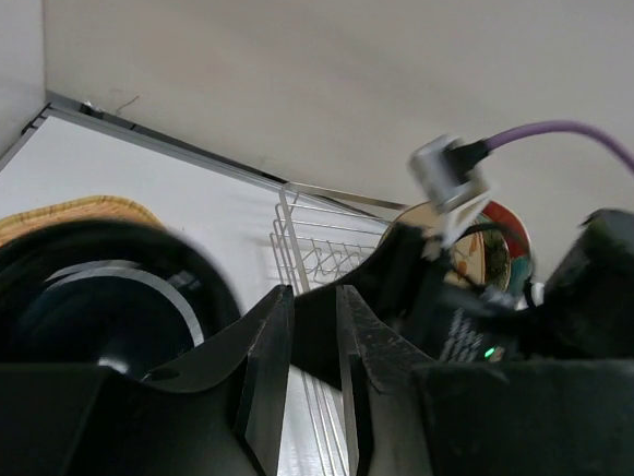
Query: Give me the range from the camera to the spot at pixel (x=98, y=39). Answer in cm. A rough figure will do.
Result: Maybe 62 centimeters.
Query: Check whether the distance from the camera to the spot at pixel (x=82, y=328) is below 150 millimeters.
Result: no
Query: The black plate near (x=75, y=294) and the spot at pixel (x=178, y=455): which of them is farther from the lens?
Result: The black plate near (x=75, y=294) is more distant.
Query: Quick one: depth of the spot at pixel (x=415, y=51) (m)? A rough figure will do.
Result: Somewhere near 0.64 meters.
